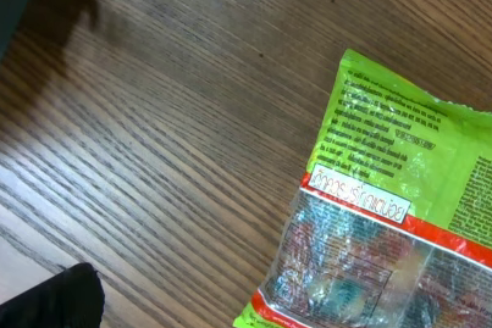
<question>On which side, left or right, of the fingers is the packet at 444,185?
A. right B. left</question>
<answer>A</answer>
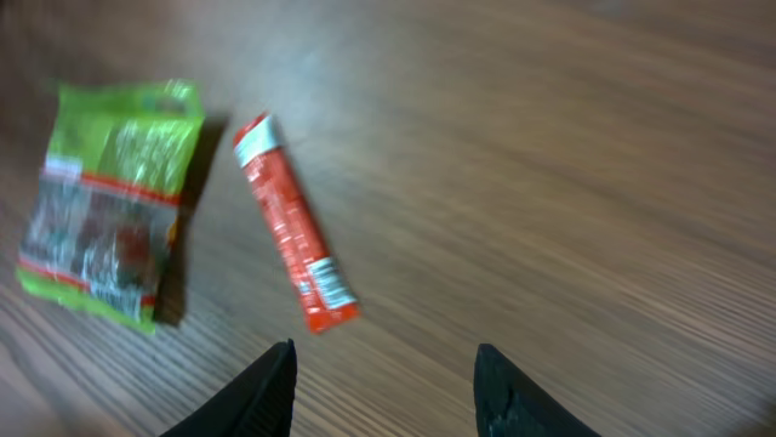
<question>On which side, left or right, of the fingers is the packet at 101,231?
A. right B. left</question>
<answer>B</answer>
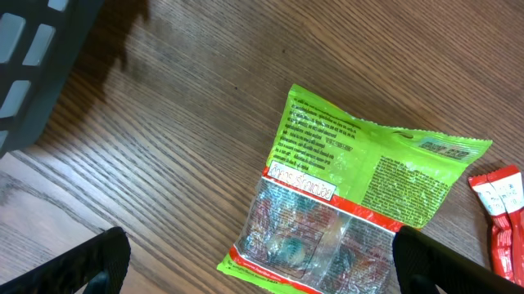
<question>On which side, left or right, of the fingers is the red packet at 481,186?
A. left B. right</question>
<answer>B</answer>
